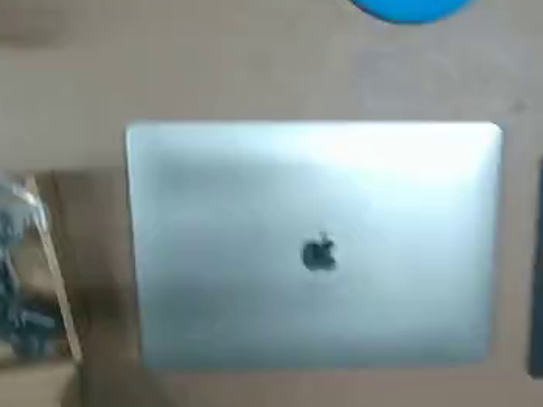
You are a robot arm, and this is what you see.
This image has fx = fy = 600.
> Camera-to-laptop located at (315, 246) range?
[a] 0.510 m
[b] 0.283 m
a
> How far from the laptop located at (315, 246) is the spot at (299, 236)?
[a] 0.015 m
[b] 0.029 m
a
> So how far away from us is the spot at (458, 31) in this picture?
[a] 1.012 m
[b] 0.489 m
b
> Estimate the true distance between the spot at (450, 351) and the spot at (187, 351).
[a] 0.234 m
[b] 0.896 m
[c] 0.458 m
a
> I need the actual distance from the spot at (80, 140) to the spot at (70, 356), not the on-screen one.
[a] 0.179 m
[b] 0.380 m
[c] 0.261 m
a
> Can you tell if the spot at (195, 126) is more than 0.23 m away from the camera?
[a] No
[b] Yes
b
